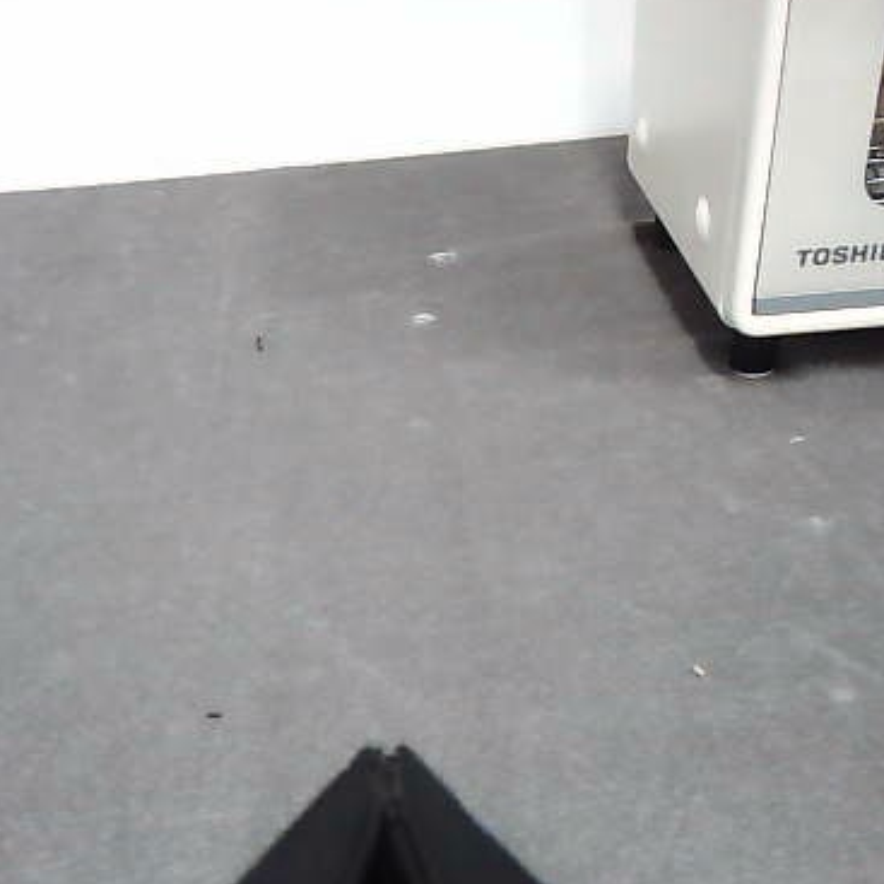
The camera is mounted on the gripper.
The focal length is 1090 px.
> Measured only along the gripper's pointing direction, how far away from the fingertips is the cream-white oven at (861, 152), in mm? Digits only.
287
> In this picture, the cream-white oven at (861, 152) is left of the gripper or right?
right
